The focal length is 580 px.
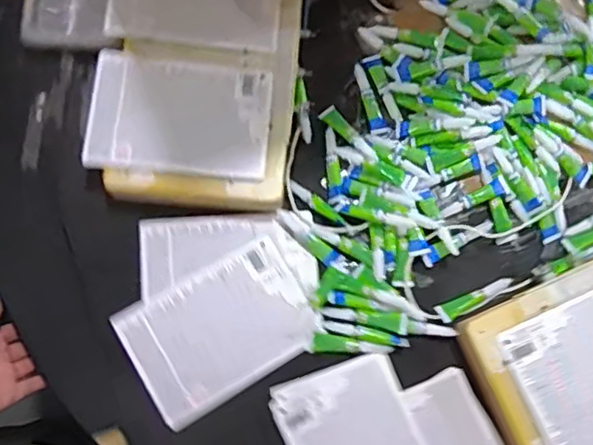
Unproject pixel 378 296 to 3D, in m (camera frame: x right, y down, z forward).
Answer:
(0.080, 0.073, 0.564)

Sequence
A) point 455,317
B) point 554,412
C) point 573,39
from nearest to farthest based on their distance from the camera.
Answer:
point 554,412 < point 455,317 < point 573,39

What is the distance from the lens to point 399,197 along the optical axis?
0.58m

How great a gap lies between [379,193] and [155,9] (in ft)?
0.96

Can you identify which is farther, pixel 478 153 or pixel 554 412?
pixel 478 153

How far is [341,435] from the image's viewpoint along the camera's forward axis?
53.8 centimetres

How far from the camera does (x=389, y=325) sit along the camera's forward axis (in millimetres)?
559

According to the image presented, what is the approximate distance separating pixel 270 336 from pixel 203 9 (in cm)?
33.7

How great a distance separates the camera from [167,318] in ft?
1.82

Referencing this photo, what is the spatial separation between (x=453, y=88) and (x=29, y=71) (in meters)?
0.44

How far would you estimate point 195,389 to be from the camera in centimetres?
54.3

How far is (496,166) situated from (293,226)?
0.22m

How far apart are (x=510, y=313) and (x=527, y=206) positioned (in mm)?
121

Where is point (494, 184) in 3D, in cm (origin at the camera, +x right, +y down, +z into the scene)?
(20.5, -3.9, 59.1)

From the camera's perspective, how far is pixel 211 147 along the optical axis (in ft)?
1.84

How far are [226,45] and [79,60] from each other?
153mm

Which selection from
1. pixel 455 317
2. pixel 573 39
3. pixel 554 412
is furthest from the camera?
pixel 573 39

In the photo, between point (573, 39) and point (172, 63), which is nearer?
point (172, 63)

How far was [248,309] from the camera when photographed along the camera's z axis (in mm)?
564

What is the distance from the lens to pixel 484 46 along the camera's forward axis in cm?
62.4

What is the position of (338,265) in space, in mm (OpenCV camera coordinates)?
(42, 43, 577)

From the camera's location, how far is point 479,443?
0.53 m

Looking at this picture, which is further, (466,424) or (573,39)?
(573,39)
